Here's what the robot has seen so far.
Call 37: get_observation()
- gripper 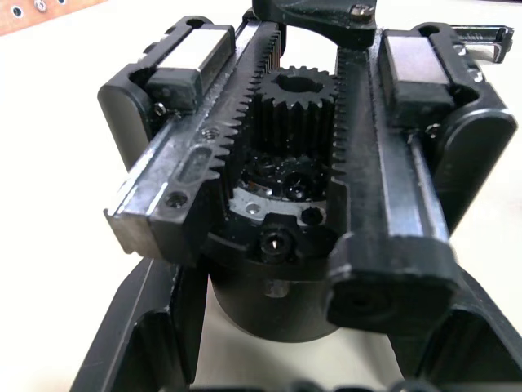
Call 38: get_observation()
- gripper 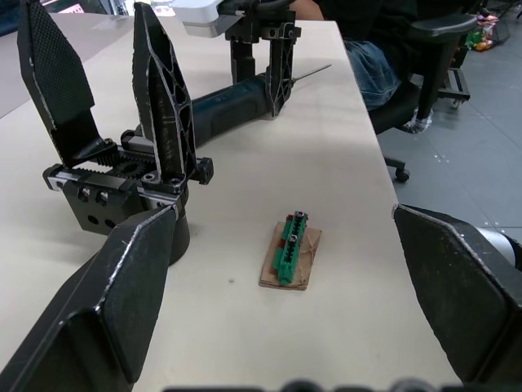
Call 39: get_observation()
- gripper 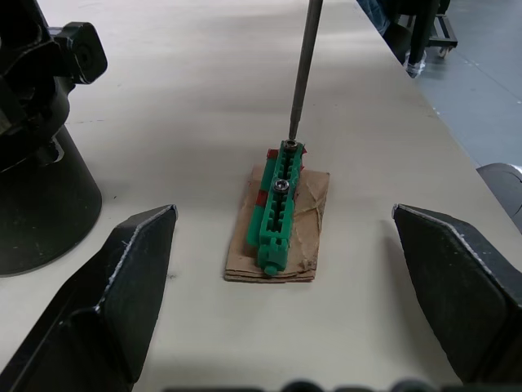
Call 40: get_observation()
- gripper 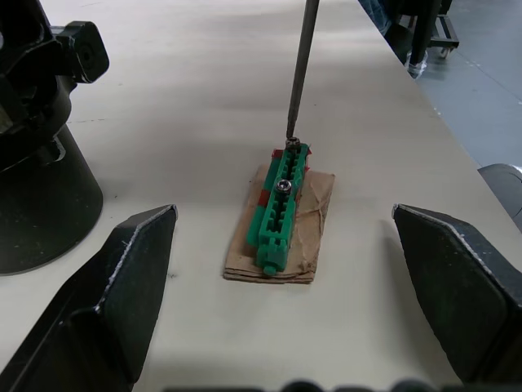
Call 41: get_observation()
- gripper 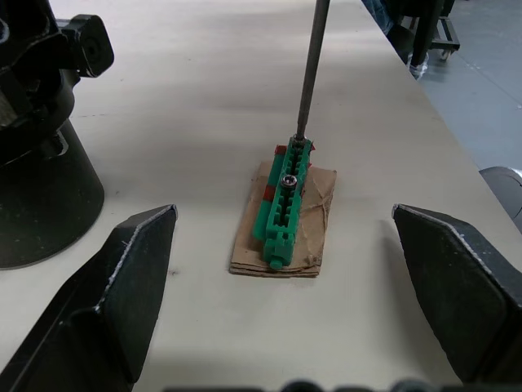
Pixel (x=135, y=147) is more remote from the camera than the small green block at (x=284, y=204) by 0.040m.
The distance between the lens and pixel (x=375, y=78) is 0.179m.
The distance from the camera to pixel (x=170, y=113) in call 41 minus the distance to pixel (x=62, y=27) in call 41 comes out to 0.083m.
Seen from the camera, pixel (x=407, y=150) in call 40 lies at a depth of 0.135m.
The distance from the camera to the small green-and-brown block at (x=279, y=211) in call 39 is 0.098m.
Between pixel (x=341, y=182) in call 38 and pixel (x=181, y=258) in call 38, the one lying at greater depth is pixel (x=341, y=182) in call 38.
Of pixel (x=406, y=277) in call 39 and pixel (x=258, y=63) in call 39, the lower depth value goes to pixel (x=406, y=277) in call 39.
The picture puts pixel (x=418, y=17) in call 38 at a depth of 0.880m.
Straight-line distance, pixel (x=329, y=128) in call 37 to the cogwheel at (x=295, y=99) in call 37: 0.009m.
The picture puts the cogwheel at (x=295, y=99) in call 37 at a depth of 0.062m.
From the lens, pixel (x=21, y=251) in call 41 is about 0.096m away.
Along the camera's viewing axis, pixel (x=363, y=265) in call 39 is 0.097m out.
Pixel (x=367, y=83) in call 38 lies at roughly 0.911m from the camera.
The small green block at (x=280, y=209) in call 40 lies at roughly 0.098m from the camera.
